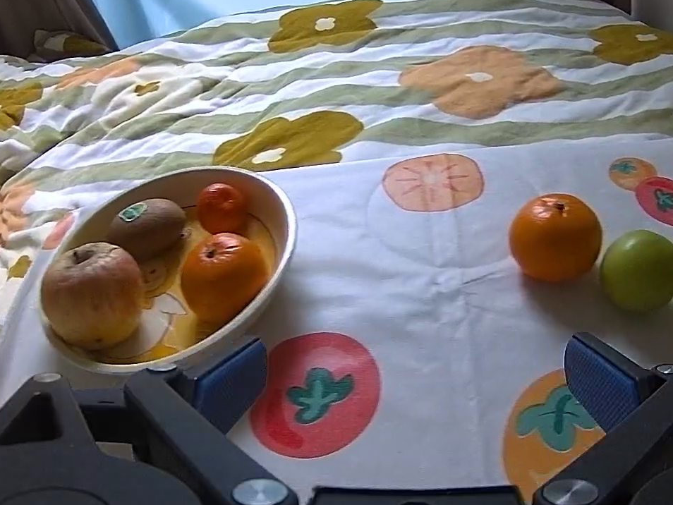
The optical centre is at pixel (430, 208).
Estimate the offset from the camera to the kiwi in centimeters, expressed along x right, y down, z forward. -19.3, 0.4, 34.1
